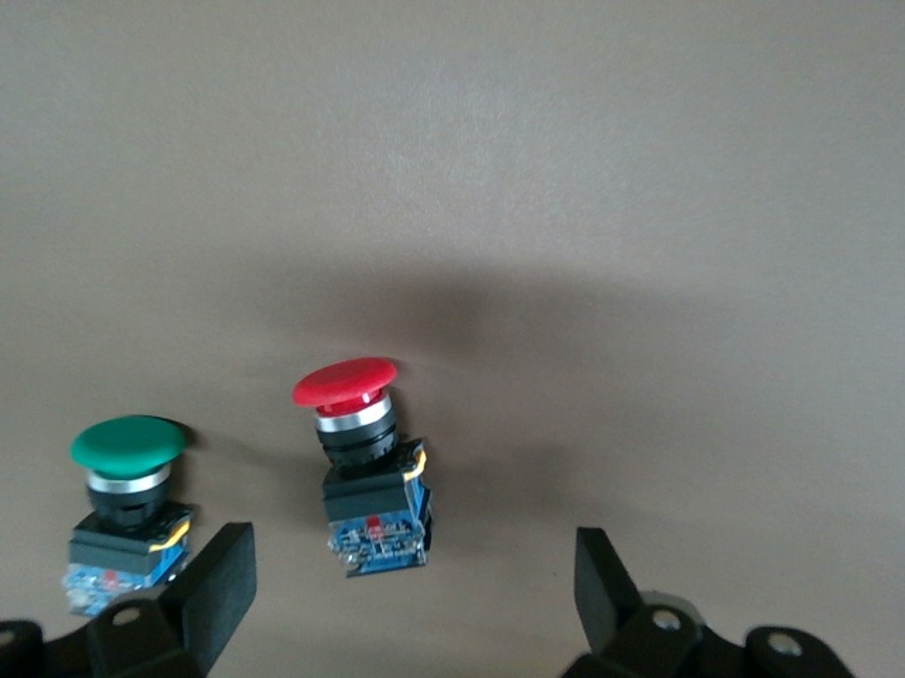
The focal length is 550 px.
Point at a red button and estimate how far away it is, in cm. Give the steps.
Location: (341, 389)
Edge pixels: (294, 400), (395, 375)
Size in pixels = sqrt((395 - 294)^2 + (400 - 375)^2) = 104 px
Real size ≈ 3.7 cm
Distance from the camera = focal length * real size / size in pixels = 550 * 3.7 / 104 = 19.6 cm
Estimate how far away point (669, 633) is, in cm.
10.0
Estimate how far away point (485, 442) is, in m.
0.226
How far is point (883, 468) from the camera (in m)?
0.218
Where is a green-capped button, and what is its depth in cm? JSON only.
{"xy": [127, 445], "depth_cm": 20.7}
